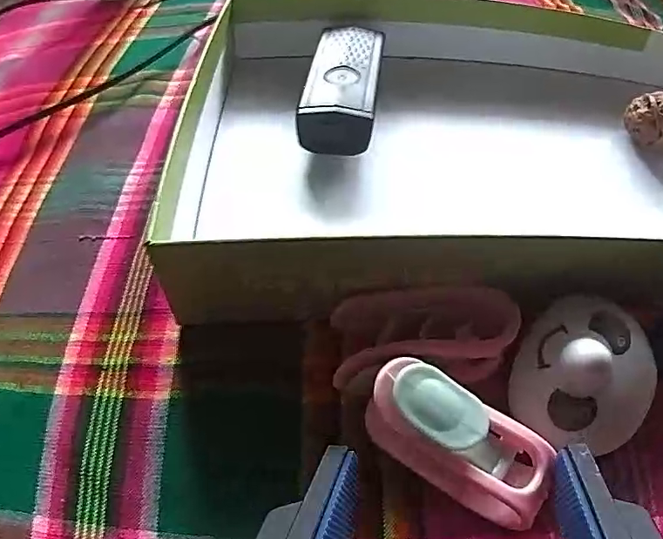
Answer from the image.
Input: Given the spot at pixel x=455, y=466 and the spot at pixel x=7, y=154, return the one farther from the camera. Tell me briefly.
Output: Looks like the spot at pixel x=7, y=154.
Input: Say how far the spot at pixel x=314, y=38 is from the spot at pixel x=7, y=154. Answer in a sentence.
Output: I get 5.9 inches.
Input: Let me know whether the spot at pixel x=299, y=193 is farther from the camera than 4.5 inches. (yes/no)
Output: yes
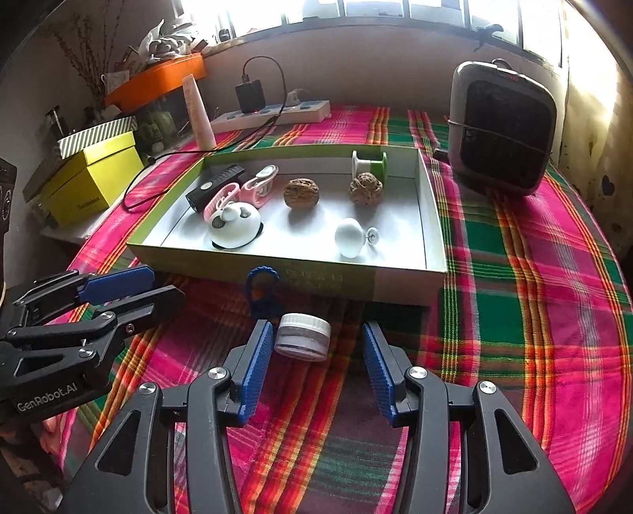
Input: Given the spot at pixel x=325, y=323 and the spot at pixel x=343, y=239, return the one farther from the camera. Tell me briefly.
Output: Looks like the spot at pixel x=343, y=239.
Input: Say how far the spot at pixel x=234, y=298 is from the spot at pixel x=343, y=239. Answer in a sentence.
Output: I get 3.3 inches.
Input: Let me know whether the spot at pixel x=252, y=68 is farther from the camera than 7 inches. (yes/no)
Output: yes
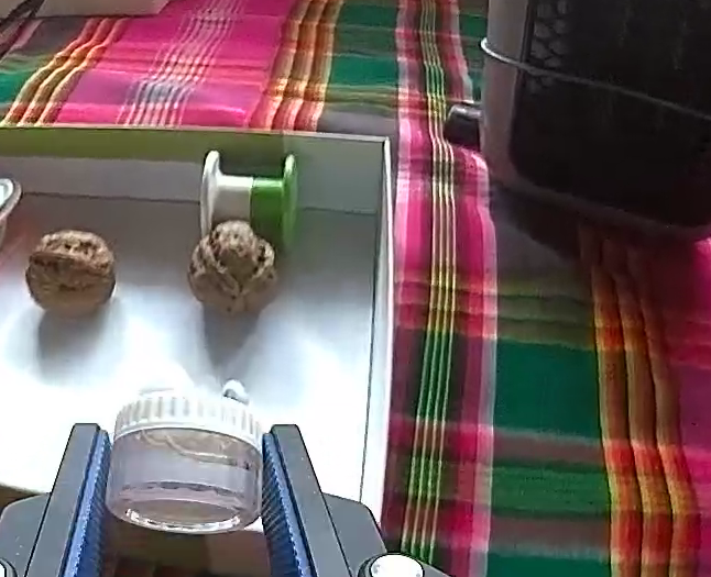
Input: Given the spot at pixel x=141, y=112 and the spot at pixel x=72, y=411, return the one farther from the camera. Tell me briefly.
Output: Looks like the spot at pixel x=141, y=112.
Input: Say how far the spot at pixel x=167, y=491 is from the spot at pixel x=414, y=376. Answer in a sentence.
Output: I get 4.7 inches.
Input: Let me know whether the spot at pixel x=167, y=491 is farther from the camera than 7 inches. (yes/no)
Output: no
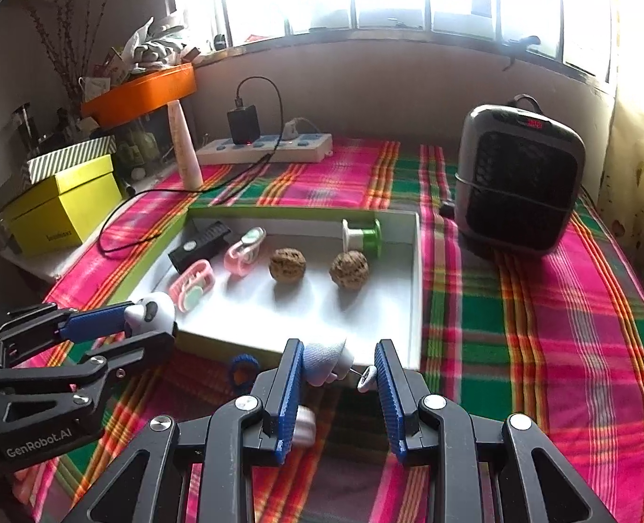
Input: Say how far the spot at pixel x=246, y=133 is from the spot at pixel x=283, y=164. Answer in a sentence.
Output: I get 4.0 inches.
Input: Let me know whether the spot at pixel x=96, y=183 is farther from the camera than 29 inches. (yes/no)
Output: no
